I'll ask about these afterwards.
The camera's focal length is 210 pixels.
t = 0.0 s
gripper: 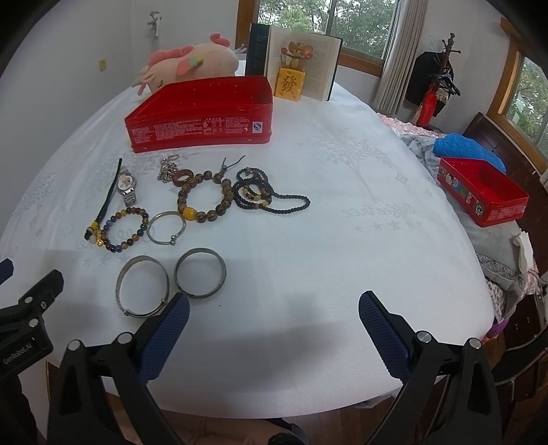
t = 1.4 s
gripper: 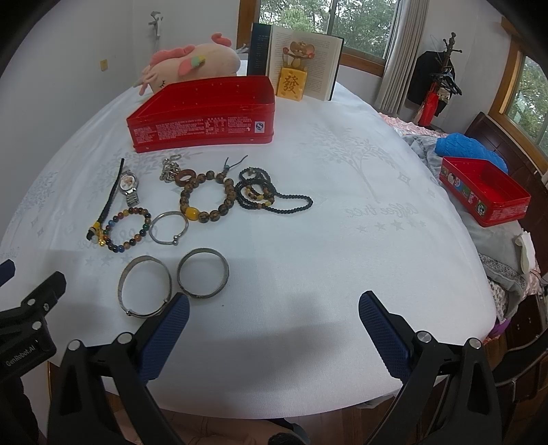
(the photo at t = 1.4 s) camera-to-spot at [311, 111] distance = 430 millimetres
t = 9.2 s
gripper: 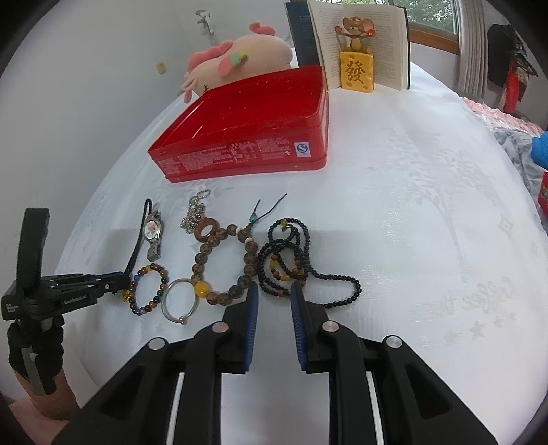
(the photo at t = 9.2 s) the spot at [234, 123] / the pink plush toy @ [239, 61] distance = 182 millimetres
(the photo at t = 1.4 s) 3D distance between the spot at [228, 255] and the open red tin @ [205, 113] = 215 millimetres
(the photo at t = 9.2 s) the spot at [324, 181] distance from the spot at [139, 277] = 243 millimetres
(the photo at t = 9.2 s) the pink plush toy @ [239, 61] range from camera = 357 millimetres
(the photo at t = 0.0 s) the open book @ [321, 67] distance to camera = 420 millimetres
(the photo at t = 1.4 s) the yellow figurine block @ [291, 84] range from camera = 448 millimetres
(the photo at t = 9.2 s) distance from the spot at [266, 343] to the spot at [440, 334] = 136 millimetres
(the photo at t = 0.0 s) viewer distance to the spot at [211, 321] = 155 millimetres
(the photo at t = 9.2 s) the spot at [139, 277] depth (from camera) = 215 millimetres
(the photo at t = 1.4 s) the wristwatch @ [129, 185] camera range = 234 millimetres
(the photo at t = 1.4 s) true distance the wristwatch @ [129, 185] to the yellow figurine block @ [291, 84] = 460 millimetres
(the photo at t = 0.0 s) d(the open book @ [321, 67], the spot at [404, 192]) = 409 millimetres
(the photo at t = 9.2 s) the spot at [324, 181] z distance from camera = 215 millimetres
